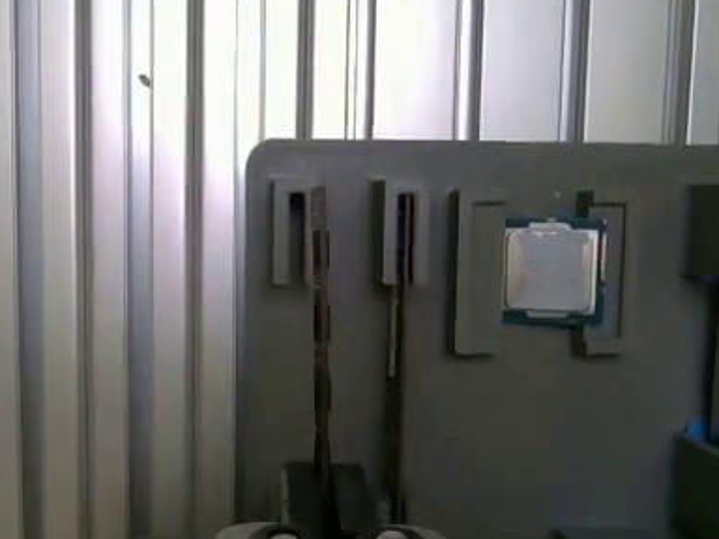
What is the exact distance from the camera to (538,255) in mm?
267

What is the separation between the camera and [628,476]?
0.942 ft

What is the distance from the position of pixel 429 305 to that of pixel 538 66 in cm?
9.5

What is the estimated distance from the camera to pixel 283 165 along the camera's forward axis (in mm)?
258

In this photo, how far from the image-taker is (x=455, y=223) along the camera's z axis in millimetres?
262

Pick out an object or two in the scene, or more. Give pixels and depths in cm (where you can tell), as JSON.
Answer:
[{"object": "ram", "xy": [321, 334]}, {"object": "square processor", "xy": [551, 274], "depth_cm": 26.8}]

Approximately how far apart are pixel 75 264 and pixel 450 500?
0.531 ft

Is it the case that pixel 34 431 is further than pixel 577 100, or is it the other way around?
pixel 577 100

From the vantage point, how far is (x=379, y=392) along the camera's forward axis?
26.9 centimetres

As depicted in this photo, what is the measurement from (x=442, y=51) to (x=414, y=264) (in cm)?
8.1

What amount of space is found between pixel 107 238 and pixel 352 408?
0.108 meters

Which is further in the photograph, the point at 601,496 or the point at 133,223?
the point at 601,496

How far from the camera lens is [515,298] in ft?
0.884

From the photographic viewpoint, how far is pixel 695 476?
27.7 centimetres

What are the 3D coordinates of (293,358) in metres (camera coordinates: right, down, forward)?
(-0.024, 0.032, 0.263)

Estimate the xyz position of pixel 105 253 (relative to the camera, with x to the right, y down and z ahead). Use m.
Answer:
(-0.091, -0.006, 0.258)

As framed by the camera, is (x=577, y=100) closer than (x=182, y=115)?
No

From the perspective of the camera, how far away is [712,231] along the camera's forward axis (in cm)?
26.9
